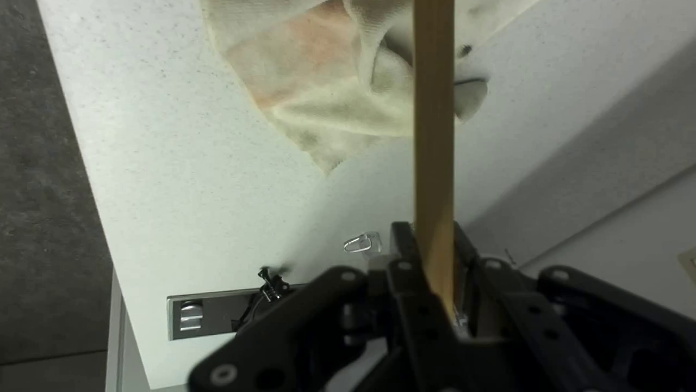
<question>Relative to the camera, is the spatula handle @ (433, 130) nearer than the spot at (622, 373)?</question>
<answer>No.</answer>
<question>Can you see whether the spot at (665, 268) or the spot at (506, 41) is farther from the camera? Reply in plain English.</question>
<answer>The spot at (665, 268) is the farther one.</answer>
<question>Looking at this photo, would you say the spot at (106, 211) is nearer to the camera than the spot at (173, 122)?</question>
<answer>No.</answer>
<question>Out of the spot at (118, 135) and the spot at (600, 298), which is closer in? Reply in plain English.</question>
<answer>Looks like the spot at (600, 298).</answer>
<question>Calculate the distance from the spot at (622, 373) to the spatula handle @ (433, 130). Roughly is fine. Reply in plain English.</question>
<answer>That's roughly 9 cm.</answer>
